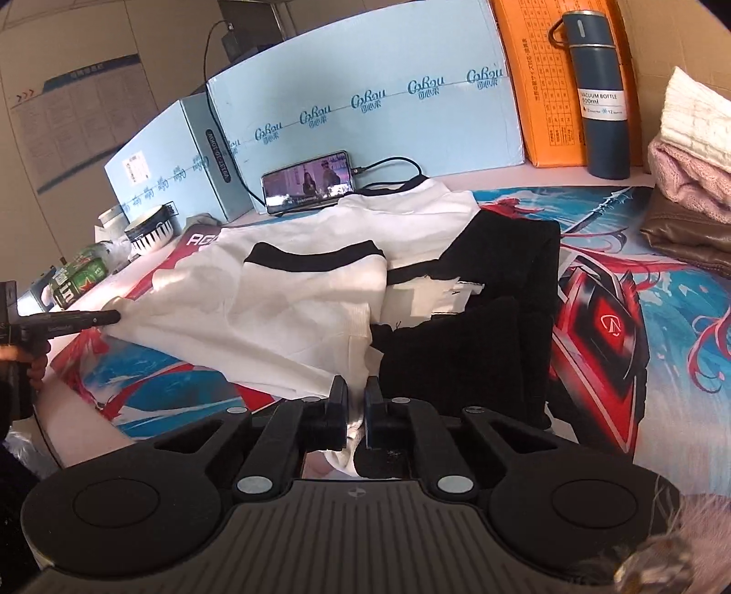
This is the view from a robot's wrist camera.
Estimate how far from the lens point x=194, y=75 is.

233.4 centimeters

Estimate how far from the lens point x=281, y=71 is.

44.0 centimeters

Estimate how far from the lens point x=113, y=141 is.

181.3 centimeters

